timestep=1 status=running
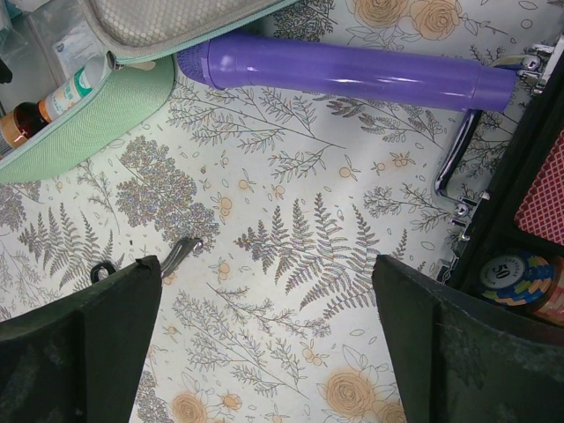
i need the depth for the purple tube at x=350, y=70 256 millimetres
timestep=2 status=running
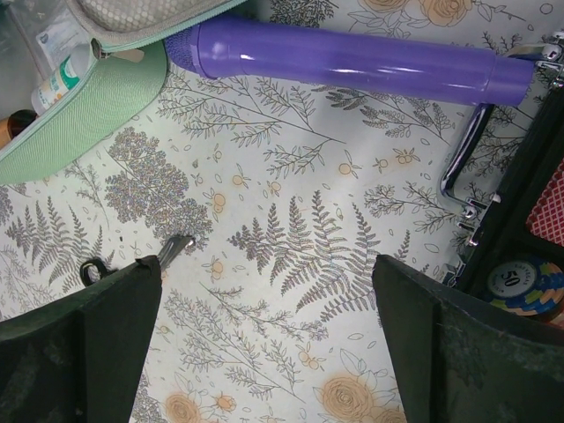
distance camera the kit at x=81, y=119 295 millimetres
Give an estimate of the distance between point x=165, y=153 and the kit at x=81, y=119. 71 millimetres
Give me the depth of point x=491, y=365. 71 millimetres
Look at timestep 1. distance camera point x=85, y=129 321 millimetres
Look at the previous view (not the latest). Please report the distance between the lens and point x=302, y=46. 266 millimetres
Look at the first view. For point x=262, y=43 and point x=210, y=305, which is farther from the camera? point x=210, y=305
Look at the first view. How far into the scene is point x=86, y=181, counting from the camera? 390 millimetres
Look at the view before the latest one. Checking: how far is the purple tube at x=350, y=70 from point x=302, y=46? 39 millimetres
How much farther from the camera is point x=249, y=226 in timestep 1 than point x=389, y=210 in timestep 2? 57 millimetres
